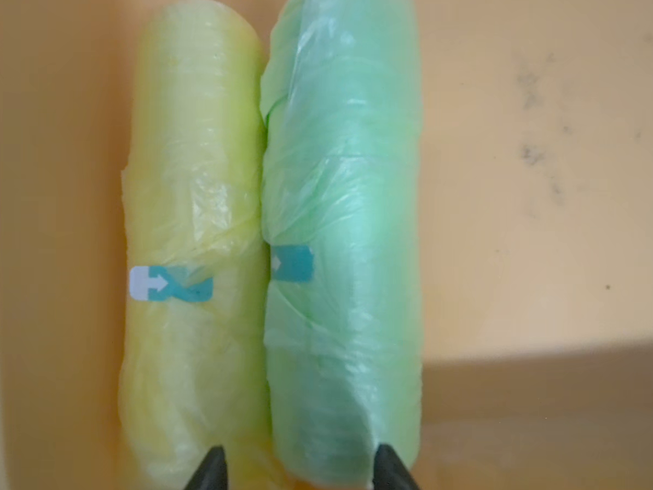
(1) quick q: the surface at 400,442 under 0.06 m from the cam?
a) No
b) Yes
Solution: a)
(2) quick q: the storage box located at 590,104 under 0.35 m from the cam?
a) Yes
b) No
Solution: a)
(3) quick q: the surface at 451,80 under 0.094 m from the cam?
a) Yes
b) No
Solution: b)
